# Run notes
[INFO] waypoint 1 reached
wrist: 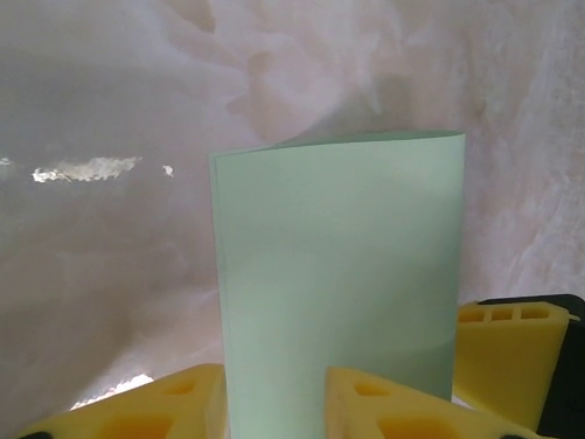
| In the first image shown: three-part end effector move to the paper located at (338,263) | 2 cm right, 1 cm up and 3 cm forward. |
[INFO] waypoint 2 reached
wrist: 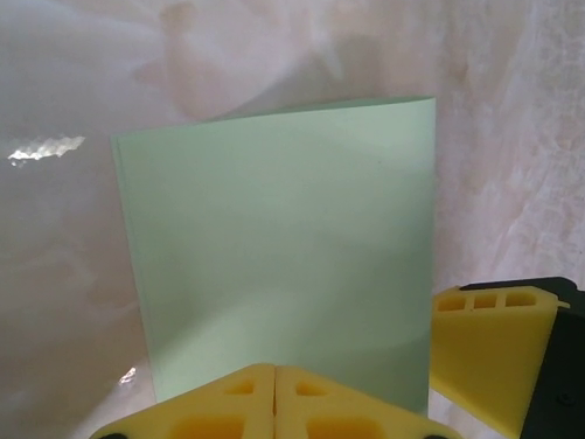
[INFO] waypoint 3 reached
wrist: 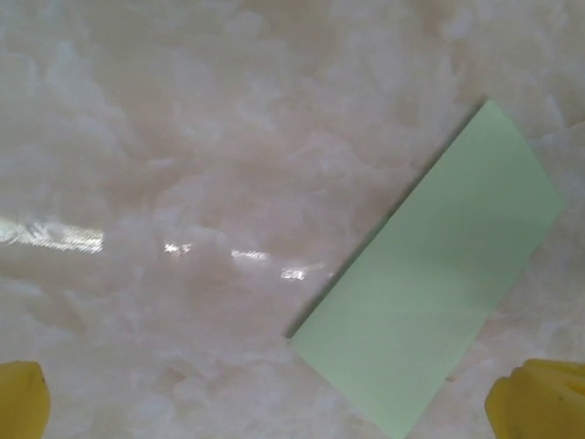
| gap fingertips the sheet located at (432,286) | 21 cm. |
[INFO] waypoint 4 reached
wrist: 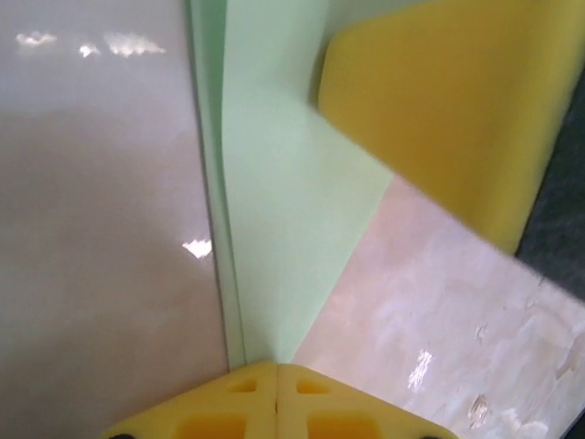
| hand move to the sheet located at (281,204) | 0 cm right, 4 cm up and 1 cm forward. |
